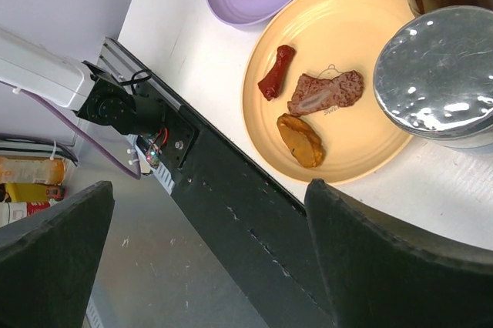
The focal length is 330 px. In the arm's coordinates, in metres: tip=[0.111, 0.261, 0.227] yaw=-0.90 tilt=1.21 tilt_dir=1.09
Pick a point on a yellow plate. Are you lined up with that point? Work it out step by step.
Yellow plate: pixel (342, 20)
Where the gripper would land, going straight down: (388, 190)
Gap right in the image ≈ -0.028 m
Gap up in the image ≈ 0.169 m
Image right, in the arm's axes = (cos(yaw), sin(yaw)) = (cos(-0.90), sin(-0.90)) = (0.622, -0.783)
Image up, in the arm's axes = (-sin(yaw), cos(yaw)) = (0.783, 0.622)
Move = gap right × image right + gap up × image up = -0.028 × (0.622, -0.783) + 0.169 × (0.783, 0.622) = (0.115, 0.127) m
Target = tip + move = (0.111, 0.261) + (0.115, 0.127) = (0.226, 0.388) m
Length of the move = √(0.115² + 0.127²) = 0.171 m
Lined up (within 0.02 m)? 0.171 ≥ 0.02, so no
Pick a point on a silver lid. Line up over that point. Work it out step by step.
Silver lid: pixel (455, 61)
Where the gripper would land, going straight down: (388, 190)
Gap right in the image ≈ 0.083 m
Gap up in the image ≈ 0.052 m
Image right, in the arm's axes = (cos(yaw), sin(yaw)) = (cos(-0.90), sin(-0.90)) = (0.622, -0.783)
Image up, in the arm's axes = (-sin(yaw), cos(yaw)) = (0.783, 0.622)
Move = gap right × image right + gap up × image up = 0.083 × (0.622, -0.783) + 0.052 × (0.783, 0.622) = (0.092, -0.033) m
Target = tip + move = (0.111, 0.261) + (0.092, -0.033) = (0.203, 0.228) m
Length of the move = √(0.092² + (-0.033)²) = 0.098 m
Lined up to begin with (within 0.02 m)? 0.098 ≥ 0.02, so no
